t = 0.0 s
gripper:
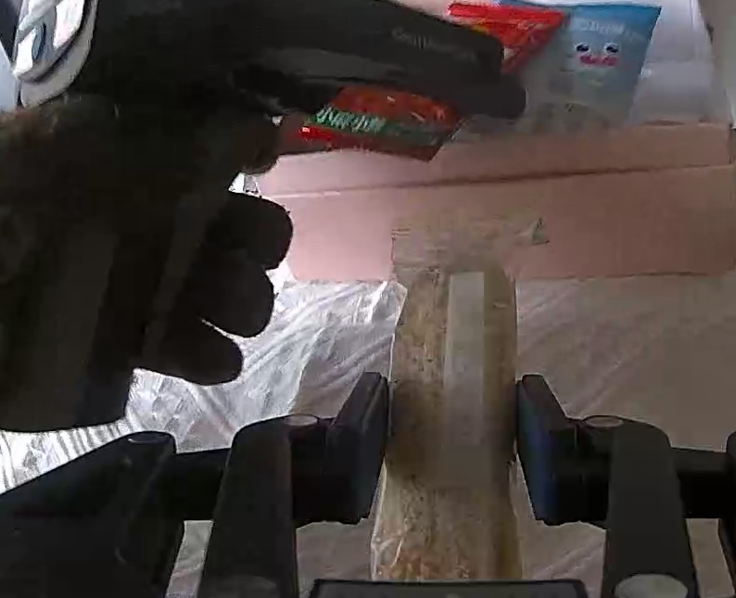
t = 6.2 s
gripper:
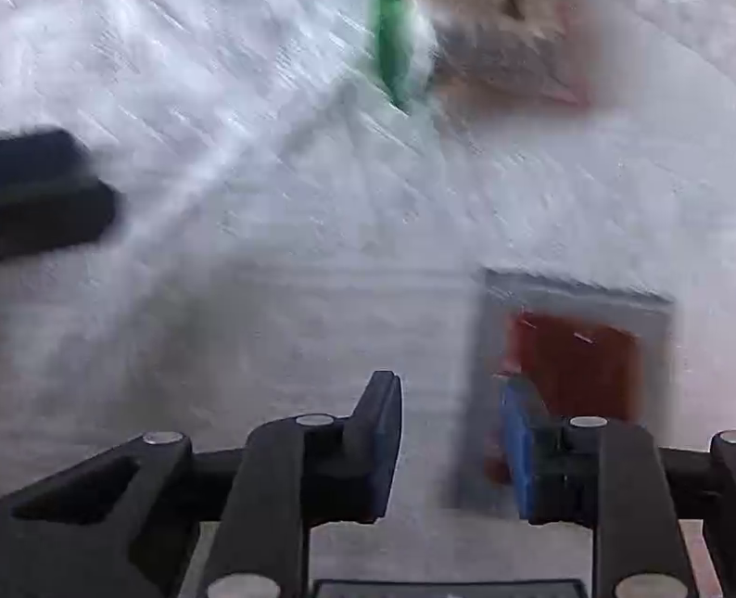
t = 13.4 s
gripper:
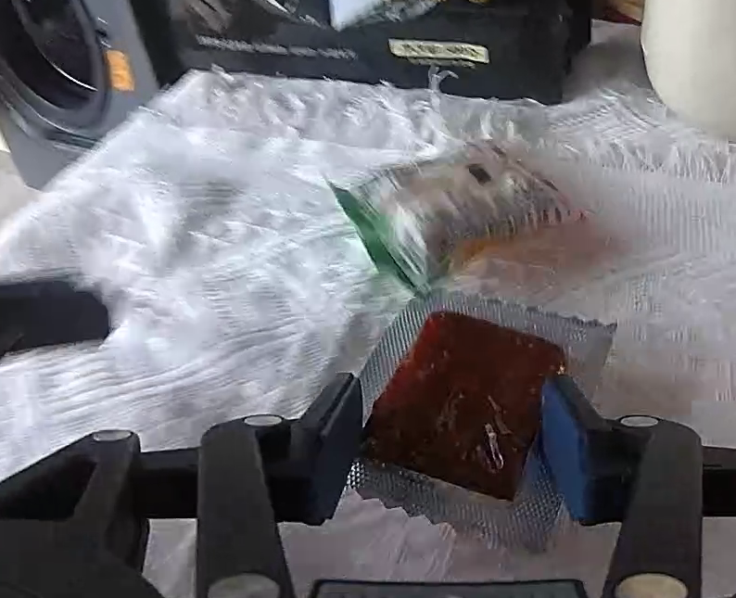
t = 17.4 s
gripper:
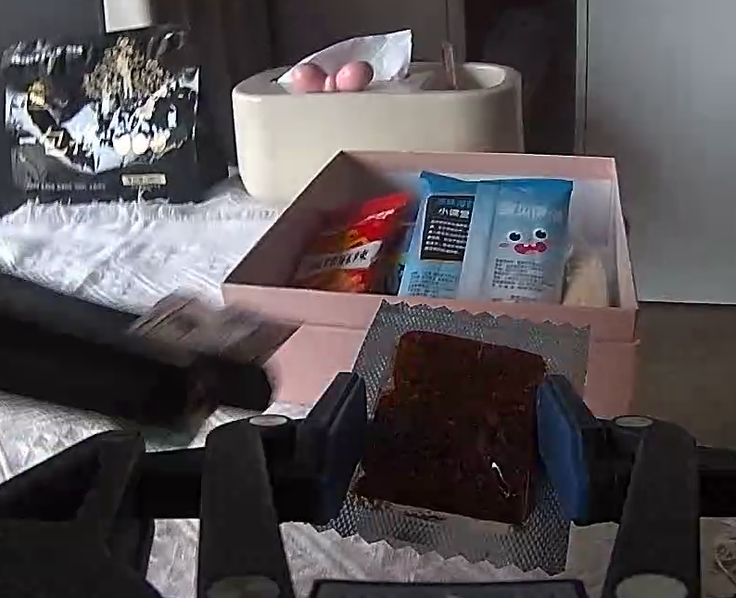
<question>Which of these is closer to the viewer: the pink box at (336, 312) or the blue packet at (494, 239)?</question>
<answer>the pink box</answer>
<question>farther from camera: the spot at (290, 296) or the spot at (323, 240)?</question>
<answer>the spot at (323, 240)</answer>
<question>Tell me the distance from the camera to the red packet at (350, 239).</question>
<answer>about 405 mm</answer>
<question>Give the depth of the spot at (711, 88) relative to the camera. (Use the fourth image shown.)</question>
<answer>about 1064 mm</answer>
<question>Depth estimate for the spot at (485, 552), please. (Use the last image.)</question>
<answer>about 122 mm</answer>
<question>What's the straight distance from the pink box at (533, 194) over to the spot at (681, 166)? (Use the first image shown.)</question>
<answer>about 56 mm</answer>
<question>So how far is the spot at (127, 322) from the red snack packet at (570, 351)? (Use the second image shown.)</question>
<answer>about 133 mm</answer>
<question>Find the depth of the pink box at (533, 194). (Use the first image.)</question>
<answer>about 248 mm</answer>
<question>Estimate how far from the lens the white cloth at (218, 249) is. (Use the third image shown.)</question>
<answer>about 263 mm</answer>
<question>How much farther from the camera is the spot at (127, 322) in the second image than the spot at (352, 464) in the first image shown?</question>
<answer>105 mm</answer>
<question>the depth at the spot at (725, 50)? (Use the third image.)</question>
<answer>about 220 mm</answer>
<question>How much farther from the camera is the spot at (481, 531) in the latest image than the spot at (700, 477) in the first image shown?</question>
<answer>40 mm</answer>
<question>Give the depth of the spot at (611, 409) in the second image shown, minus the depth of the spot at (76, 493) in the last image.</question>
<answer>112 mm</answer>
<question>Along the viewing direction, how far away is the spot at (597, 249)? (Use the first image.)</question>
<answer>about 256 mm</answer>
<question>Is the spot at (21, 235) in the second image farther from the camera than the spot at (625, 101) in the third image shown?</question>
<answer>no</answer>
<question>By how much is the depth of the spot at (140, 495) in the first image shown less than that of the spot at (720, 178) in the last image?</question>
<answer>1067 mm</answer>
